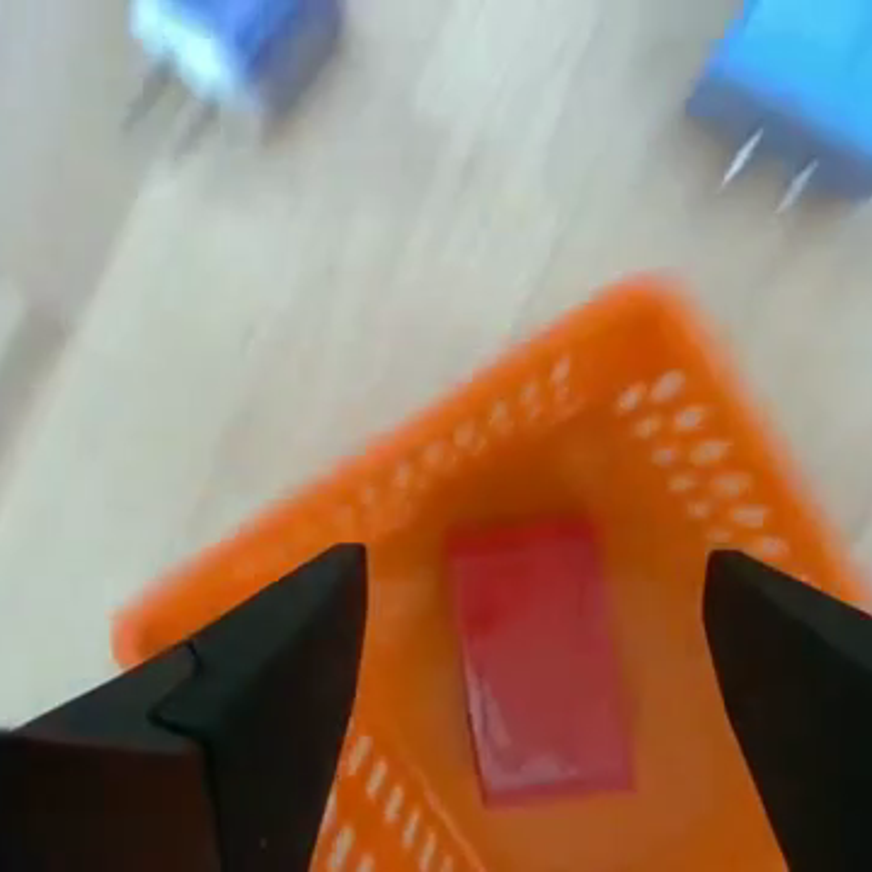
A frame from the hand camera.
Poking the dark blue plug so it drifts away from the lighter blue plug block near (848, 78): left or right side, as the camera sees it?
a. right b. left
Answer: a. right
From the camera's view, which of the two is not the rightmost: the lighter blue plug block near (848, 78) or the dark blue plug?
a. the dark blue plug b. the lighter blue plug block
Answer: a. the dark blue plug
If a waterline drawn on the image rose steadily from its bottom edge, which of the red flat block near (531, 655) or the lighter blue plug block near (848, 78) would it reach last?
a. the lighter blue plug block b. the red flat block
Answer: a. the lighter blue plug block
